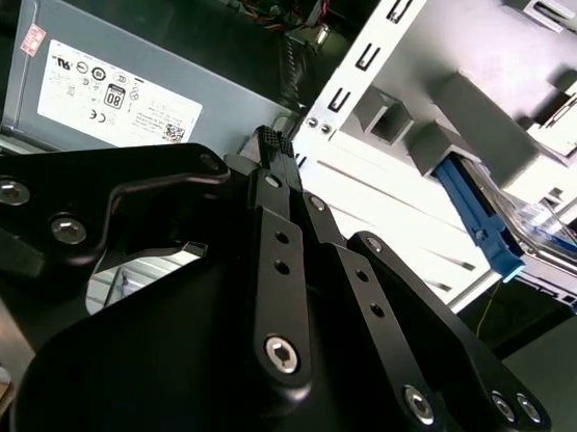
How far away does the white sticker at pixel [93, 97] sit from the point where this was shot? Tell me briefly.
Looking through the camera, the white sticker at pixel [93, 97] is about 20.7 cm away.
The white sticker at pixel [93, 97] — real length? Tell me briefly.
At full length, the white sticker at pixel [93, 97] measures close to 7.7 cm.
